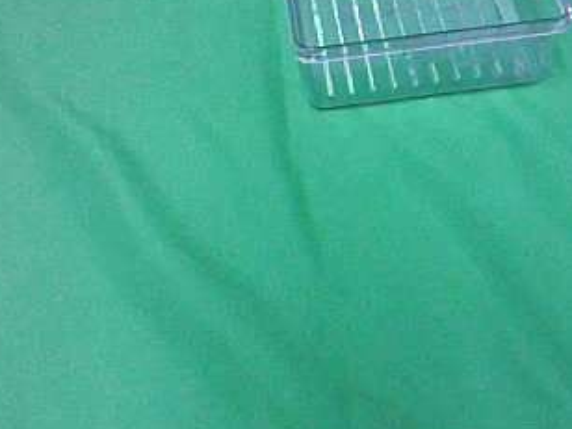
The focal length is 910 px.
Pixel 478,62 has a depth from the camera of 43.4 cm.
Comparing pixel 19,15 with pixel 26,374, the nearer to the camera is pixel 26,374.
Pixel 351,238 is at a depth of 41.3 cm.
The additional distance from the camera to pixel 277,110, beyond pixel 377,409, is 8.6 cm.
